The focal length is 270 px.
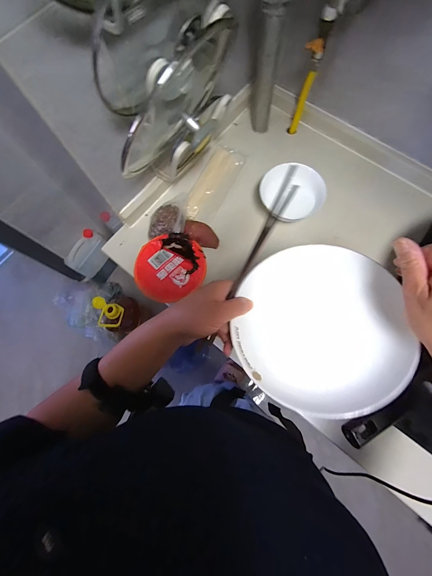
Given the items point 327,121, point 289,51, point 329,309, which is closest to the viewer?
point 329,309

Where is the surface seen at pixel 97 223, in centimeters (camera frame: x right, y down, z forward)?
(-51.2, -28.2, 119.0)

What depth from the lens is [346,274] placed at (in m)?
0.34

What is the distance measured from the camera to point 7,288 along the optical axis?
1.62m

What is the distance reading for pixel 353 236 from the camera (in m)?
0.73

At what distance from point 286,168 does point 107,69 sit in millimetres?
368

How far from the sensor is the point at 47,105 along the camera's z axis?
367mm

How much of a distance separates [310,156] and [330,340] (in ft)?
1.88

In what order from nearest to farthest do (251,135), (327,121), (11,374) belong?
(327,121)
(251,135)
(11,374)

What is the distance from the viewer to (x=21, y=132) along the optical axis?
82.9 centimetres

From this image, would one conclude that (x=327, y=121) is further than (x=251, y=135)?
No

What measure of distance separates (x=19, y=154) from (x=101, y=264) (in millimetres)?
565

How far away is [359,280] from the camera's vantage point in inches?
12.91

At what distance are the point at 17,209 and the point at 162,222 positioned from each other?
2.287 feet

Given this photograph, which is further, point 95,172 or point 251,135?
point 251,135

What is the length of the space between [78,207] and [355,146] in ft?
3.29

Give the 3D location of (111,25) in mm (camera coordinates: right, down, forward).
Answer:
(-120, -303, 309)

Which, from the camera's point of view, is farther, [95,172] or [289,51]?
[289,51]

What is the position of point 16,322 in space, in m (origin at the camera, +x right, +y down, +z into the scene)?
(-1.130, 0.195, 1.579)

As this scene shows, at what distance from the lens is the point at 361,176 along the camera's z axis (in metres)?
0.68

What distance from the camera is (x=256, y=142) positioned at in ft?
2.37

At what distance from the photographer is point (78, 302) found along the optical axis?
1.31 metres

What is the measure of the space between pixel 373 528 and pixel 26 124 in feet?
6.40
